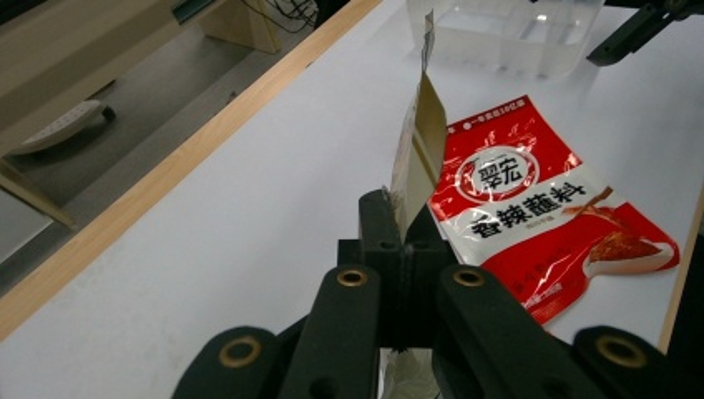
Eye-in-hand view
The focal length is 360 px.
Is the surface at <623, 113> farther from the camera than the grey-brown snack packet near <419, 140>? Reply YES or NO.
YES
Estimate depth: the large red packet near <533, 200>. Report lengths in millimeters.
347 millimetres
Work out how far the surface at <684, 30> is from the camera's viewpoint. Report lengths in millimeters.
449 millimetres
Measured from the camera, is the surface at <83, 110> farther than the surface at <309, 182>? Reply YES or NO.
YES
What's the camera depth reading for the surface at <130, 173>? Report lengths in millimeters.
1448 millimetres
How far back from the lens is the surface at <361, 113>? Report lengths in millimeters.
473 millimetres
